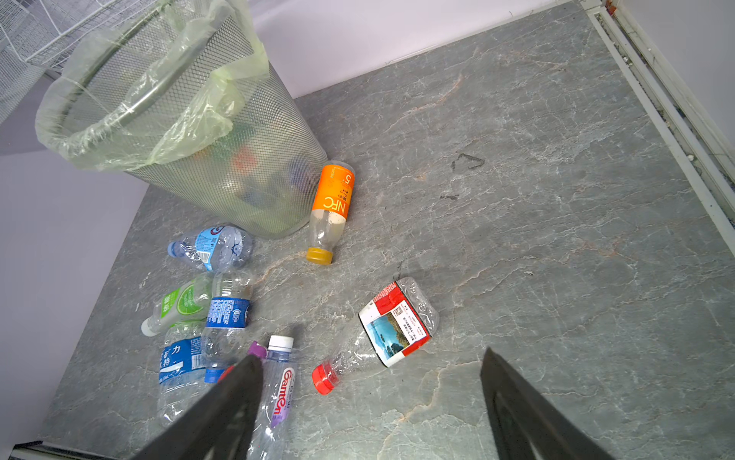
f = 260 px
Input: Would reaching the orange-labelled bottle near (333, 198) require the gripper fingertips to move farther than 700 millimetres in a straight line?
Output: No.
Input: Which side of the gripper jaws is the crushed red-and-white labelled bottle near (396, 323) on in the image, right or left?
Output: Right.
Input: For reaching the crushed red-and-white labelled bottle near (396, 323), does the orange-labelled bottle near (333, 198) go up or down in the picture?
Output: Down.
